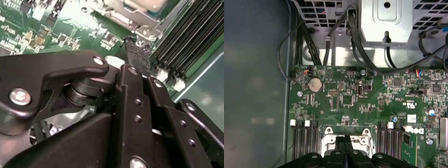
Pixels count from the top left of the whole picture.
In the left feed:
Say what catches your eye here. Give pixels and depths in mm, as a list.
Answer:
- cpu cover (117, 4): 176 mm

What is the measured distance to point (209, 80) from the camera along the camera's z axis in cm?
20.2

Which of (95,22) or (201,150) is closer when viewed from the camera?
(201,150)

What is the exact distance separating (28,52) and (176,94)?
14.8cm

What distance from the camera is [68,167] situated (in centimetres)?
6.3

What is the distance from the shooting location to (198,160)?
78 millimetres

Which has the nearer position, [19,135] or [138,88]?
[19,135]

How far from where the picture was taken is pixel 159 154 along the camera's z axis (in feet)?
0.276

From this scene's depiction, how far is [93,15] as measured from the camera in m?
0.187

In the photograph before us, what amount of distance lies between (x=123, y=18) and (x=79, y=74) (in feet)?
0.319

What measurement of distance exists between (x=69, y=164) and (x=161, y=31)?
0.154 metres

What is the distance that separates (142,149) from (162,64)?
14.4 cm

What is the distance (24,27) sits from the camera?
194 mm

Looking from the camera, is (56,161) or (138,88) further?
(138,88)

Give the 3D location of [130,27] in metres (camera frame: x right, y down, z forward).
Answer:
(0.015, -0.046, 0.189)

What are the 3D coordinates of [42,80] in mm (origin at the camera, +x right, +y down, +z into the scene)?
(-25, -1, 84)

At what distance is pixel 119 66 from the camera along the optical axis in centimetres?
13.4

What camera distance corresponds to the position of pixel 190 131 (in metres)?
0.092
